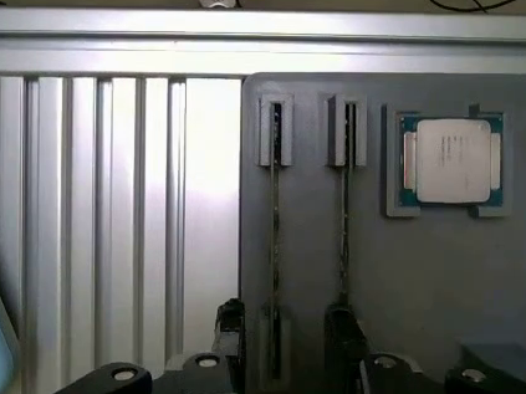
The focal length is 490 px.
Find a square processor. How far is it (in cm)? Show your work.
Position in the image: (450, 154)
Opposite edges: (402, 160), (500, 160)
Apparent size = 500 - 402 = 98 px
Physical size ~ 5.0 cm
Depth = focal length * physical size / apparent size = 490 * 5.0 / 98 = 25.0 cm
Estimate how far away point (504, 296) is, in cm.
25.8
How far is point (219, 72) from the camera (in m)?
0.264
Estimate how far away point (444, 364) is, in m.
0.258
